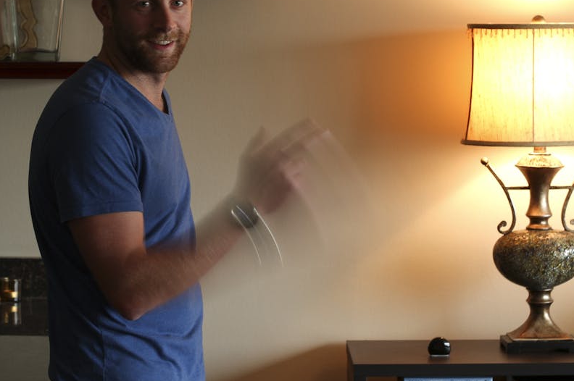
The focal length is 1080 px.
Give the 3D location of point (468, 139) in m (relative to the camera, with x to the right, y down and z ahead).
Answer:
(0.46, -0.13, 2.81)

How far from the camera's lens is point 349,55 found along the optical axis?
9.80 ft

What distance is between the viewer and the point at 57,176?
1674 millimetres

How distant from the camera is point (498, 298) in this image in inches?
120

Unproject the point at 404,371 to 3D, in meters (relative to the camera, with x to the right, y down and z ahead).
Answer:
(0.28, 0.44, 2.69)

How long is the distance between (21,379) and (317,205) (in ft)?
3.41

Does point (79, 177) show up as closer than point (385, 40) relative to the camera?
Yes

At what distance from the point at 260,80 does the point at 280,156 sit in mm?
1377

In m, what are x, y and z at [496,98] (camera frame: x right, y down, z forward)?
(0.52, -0.23, 2.75)

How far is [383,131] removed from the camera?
300 cm

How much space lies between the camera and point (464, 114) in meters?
3.00

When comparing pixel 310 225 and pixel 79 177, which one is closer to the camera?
pixel 79 177

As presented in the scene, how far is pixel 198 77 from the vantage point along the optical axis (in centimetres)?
298

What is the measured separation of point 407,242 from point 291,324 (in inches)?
15.5

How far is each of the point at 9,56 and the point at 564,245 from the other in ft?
5.01

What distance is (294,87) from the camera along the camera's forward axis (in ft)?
9.81

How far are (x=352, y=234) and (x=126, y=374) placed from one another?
1.35 m

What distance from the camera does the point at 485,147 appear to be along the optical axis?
9.77 ft

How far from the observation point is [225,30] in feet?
9.74

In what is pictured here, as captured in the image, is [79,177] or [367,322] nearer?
[79,177]

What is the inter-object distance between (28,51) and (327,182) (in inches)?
34.2
